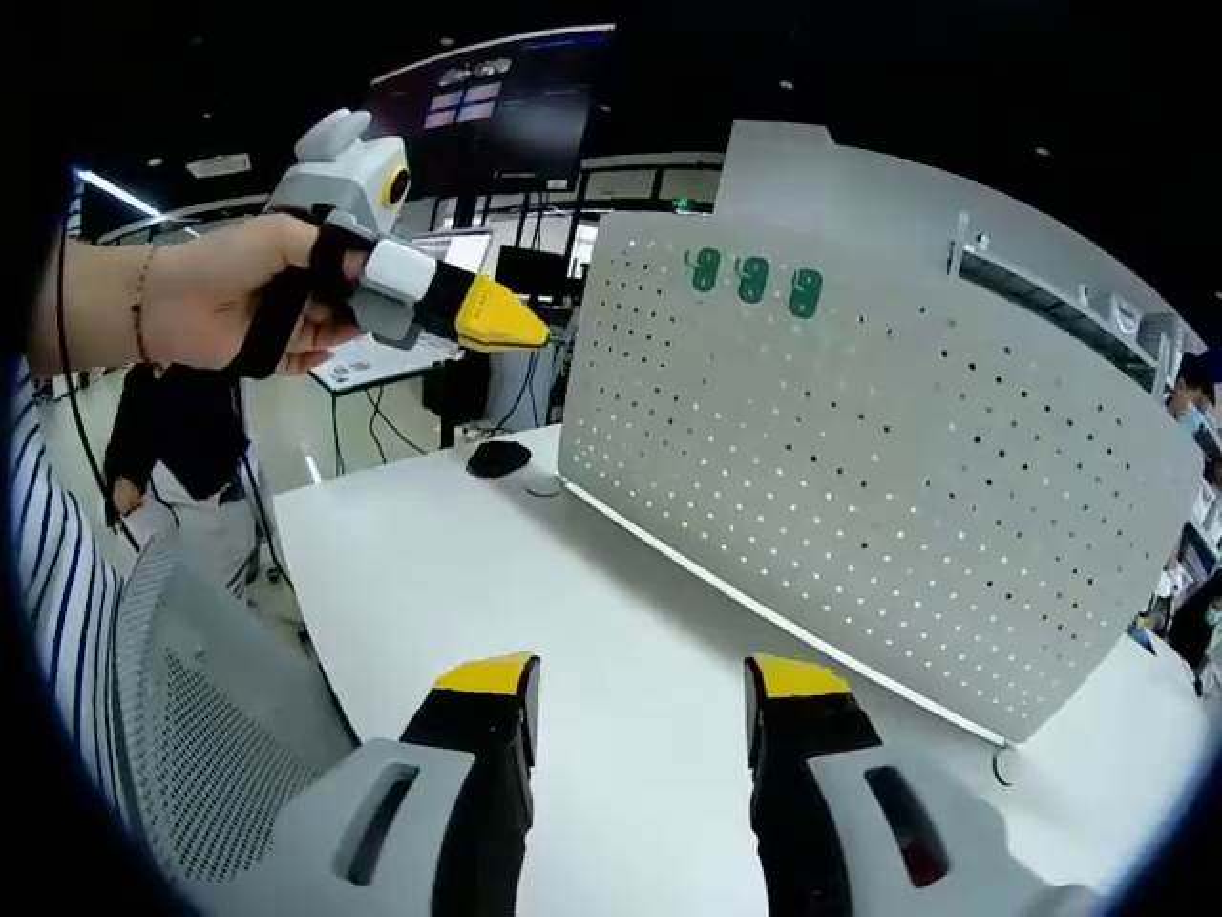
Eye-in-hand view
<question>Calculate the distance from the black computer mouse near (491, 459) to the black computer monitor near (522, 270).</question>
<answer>Estimated: 2552 millimetres.</answer>
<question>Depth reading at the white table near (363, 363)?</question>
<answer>576 millimetres or so.</answer>
